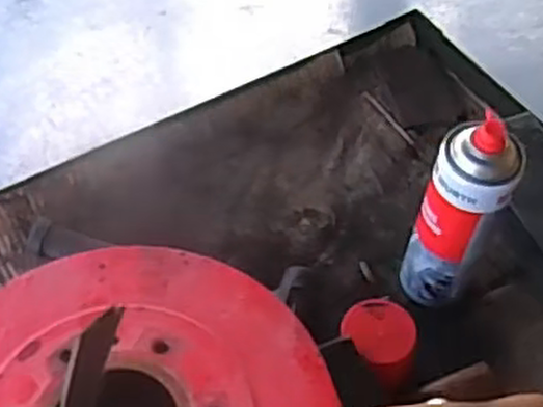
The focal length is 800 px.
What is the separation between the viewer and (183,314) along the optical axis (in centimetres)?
62.2

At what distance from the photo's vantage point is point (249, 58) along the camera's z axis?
2027 mm

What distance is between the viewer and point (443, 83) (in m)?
0.91

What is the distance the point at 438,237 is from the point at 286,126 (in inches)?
10.21

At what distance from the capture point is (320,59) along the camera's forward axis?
0.90m

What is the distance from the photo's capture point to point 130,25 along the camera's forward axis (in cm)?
210.7

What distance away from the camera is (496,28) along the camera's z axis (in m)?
2.18

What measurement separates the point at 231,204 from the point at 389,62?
27.3 cm

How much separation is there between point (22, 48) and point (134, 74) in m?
0.31

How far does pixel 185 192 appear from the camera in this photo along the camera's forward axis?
2.673 ft

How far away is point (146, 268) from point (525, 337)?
14.10 inches

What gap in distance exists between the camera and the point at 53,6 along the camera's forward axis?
216.1 cm

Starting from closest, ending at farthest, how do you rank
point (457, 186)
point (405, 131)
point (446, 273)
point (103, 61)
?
point (457, 186), point (446, 273), point (405, 131), point (103, 61)

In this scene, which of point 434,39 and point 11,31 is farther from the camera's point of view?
point 11,31

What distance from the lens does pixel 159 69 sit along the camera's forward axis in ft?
6.64

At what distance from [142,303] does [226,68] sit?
1455 millimetres

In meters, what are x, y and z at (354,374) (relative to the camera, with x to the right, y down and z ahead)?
(0.070, 0.143, 0.672)

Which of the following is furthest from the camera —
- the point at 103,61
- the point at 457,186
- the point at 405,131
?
the point at 103,61

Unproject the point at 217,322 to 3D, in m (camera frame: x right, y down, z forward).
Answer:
(-0.042, 0.092, 0.617)

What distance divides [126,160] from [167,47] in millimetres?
1292

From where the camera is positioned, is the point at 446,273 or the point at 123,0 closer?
the point at 446,273

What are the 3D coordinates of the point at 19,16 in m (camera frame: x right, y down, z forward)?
(-0.684, -0.508, 2.141)

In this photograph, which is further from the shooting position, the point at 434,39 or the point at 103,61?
the point at 103,61
